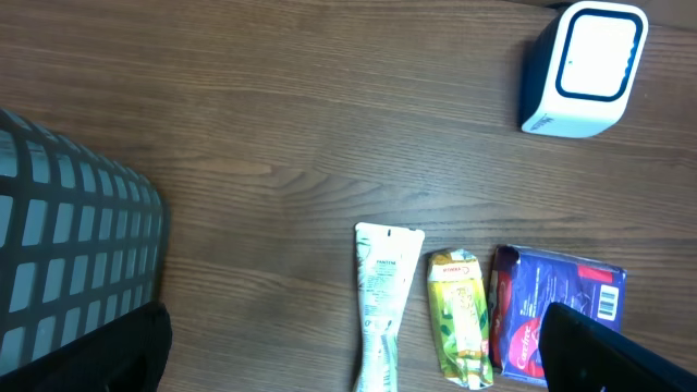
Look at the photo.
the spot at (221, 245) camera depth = 411 mm
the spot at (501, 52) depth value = 433 mm
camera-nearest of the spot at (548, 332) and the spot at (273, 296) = The spot at (548, 332)
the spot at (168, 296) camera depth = 406 mm
